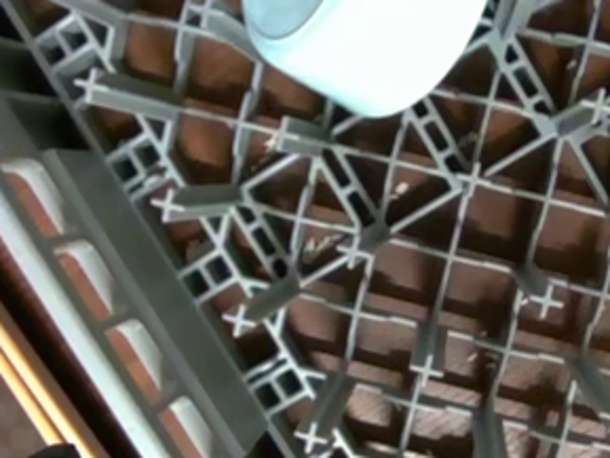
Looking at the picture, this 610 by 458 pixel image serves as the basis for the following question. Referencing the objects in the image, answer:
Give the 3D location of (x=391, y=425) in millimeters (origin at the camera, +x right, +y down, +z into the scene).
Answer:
(46, 103, 354)

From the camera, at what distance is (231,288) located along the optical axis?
1.182 ft

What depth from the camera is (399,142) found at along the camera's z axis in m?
0.33

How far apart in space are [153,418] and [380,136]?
6.43 inches

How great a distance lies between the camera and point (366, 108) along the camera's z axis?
27.7 centimetres

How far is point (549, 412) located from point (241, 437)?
15.4cm

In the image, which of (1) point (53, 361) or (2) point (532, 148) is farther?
(1) point (53, 361)

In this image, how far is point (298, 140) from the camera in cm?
33.6

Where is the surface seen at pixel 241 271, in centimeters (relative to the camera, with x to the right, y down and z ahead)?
(-3.0, 2.1, 35.3)

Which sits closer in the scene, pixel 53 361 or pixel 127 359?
pixel 127 359

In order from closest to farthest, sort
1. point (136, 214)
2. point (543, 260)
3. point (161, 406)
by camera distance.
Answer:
point (161, 406), point (543, 260), point (136, 214)

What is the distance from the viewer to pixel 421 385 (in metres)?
0.34

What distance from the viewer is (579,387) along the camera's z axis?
0.30 m

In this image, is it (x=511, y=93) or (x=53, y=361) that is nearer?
(x=511, y=93)

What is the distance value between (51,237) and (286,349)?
0.12m

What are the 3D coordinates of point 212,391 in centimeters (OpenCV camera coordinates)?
(-4.2, 7.6, 33.0)

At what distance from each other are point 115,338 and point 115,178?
0.290ft

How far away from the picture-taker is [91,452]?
15.07 inches

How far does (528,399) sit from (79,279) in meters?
0.22

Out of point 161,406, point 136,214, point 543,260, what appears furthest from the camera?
point 136,214

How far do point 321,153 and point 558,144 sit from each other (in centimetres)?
11.4

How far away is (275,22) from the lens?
0.27 m

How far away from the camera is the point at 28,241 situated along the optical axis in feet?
0.93
